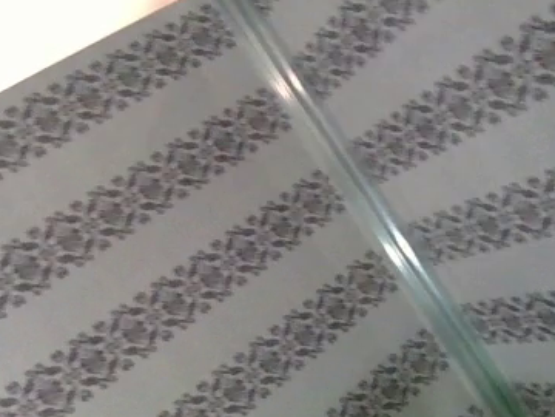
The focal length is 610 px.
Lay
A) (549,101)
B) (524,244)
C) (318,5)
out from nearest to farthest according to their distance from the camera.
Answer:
(549,101)
(524,244)
(318,5)

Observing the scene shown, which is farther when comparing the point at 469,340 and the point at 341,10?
the point at 469,340

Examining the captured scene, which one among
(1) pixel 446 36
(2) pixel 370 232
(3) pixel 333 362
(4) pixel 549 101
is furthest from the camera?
(2) pixel 370 232

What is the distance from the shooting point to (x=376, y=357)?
83.1cm

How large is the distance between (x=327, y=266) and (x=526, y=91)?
338 millimetres

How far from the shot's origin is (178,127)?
79.1 centimetres

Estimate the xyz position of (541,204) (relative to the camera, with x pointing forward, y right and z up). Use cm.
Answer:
(65.7, 27.5, 0.3)

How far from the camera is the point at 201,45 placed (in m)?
0.828

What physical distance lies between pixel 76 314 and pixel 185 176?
221 mm

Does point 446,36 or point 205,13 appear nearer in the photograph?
point 446,36

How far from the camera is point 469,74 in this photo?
0.643 metres

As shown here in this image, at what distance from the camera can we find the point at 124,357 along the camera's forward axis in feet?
2.312

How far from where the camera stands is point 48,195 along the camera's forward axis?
0.710m

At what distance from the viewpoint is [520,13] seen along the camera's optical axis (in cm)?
57.0

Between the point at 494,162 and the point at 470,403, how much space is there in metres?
0.383

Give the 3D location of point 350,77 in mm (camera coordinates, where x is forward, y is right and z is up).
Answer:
(779, 89, 159)

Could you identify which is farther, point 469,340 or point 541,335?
point 469,340

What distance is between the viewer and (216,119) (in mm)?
815

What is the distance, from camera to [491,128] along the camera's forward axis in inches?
25.91

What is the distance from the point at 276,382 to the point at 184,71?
1.386ft

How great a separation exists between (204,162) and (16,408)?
14.85 inches

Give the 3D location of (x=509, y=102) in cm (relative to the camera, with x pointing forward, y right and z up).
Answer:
(62.6, 22.6, 10.2)

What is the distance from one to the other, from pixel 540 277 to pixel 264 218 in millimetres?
340
